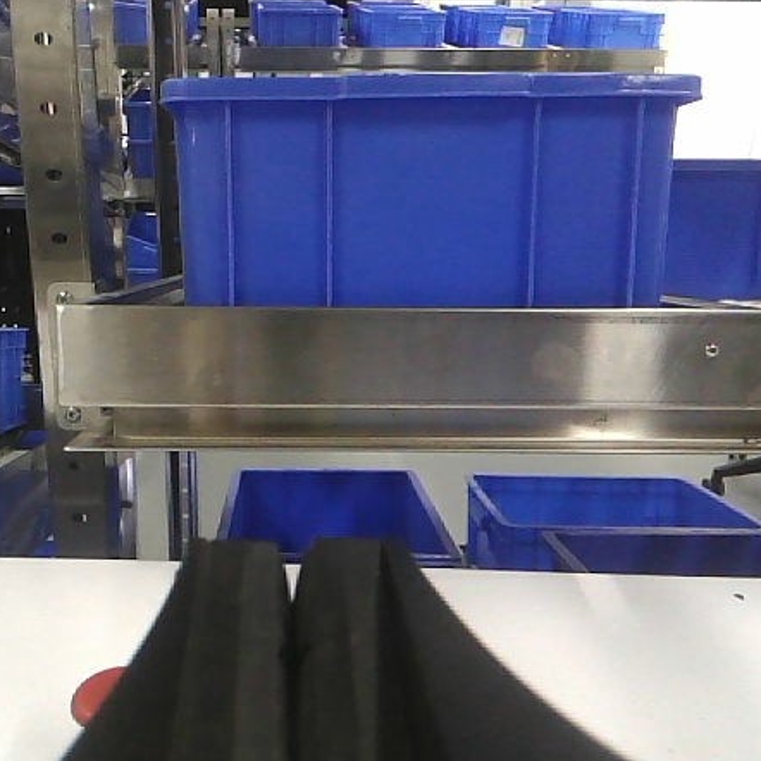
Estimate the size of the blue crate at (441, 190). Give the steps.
True size: about 33.4 cm
Opposite edges: (181, 190), (668, 190)
Apparent size = 668 - 181 = 487 px
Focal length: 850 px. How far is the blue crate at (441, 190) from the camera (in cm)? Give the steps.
Depth = focal length * true size / apparent size = 850 * 33.4 / 487 = 58.3 cm
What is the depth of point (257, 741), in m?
0.07
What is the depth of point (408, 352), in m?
0.59
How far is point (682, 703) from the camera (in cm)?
44.9
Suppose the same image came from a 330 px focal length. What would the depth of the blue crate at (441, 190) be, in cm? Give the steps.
Depth = focal length * true size / apparent size = 330 * 33.4 / 487 = 22.6 cm
